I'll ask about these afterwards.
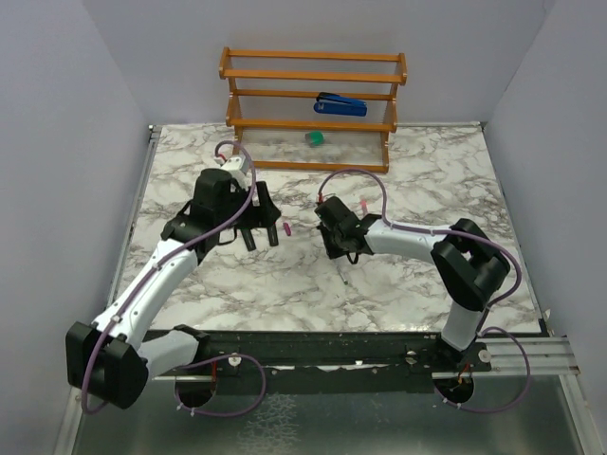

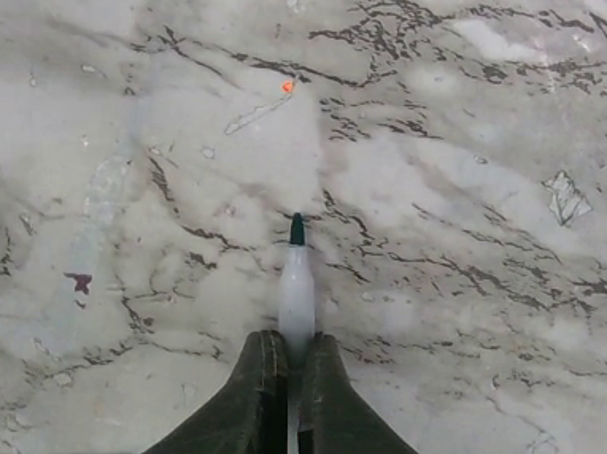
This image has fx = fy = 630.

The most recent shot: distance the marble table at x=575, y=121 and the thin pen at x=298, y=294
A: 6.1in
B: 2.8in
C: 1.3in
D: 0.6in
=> B: 2.8in
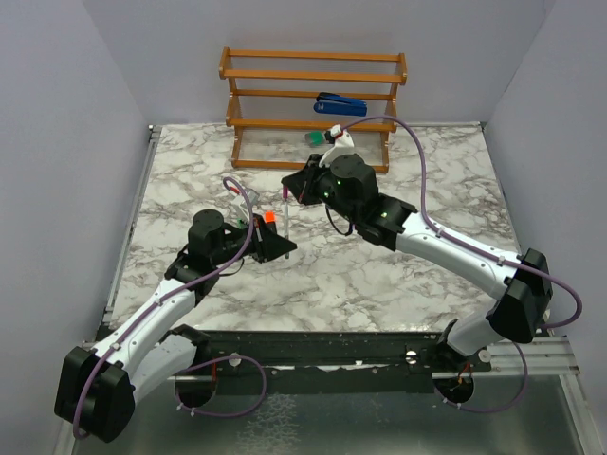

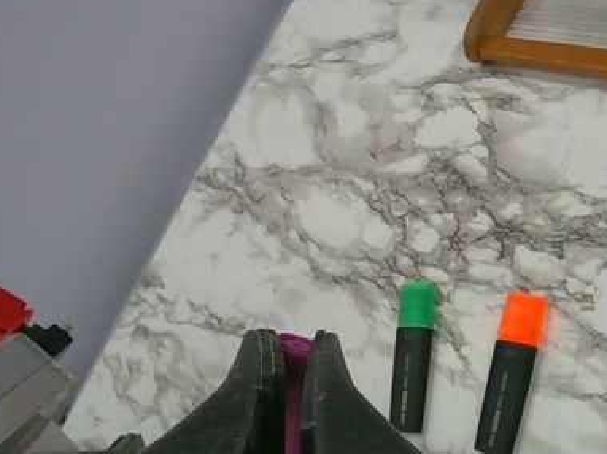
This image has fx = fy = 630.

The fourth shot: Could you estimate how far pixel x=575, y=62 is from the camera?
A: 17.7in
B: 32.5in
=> A: 17.7in
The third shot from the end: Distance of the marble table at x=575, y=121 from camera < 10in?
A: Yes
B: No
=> A: Yes
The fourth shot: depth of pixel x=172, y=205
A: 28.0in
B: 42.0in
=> A: 28.0in
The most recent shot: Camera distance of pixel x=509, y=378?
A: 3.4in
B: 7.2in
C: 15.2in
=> C: 15.2in
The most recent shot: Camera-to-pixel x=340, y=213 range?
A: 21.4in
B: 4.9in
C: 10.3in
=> A: 21.4in
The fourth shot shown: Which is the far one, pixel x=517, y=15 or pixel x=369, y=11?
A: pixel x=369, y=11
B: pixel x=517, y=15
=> A: pixel x=369, y=11
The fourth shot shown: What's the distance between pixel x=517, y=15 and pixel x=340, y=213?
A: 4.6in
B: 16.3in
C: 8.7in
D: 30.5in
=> C: 8.7in
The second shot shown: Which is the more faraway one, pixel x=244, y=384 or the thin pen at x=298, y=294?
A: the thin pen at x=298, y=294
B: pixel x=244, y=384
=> A: the thin pen at x=298, y=294
